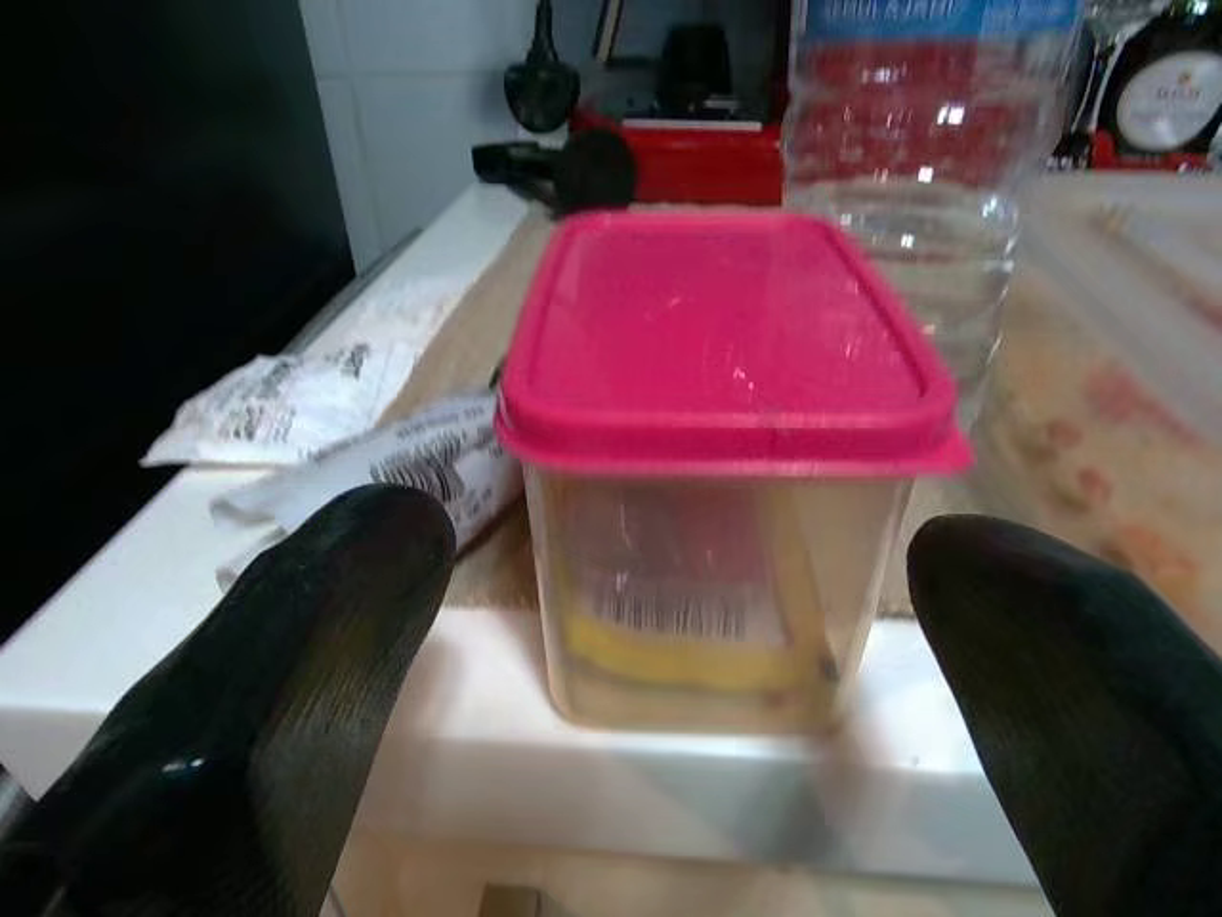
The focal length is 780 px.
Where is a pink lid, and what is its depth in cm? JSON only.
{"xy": [726, 383], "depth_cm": 11.3}
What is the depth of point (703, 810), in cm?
14.1
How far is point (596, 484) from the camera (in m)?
0.11
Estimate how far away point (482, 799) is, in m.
0.15
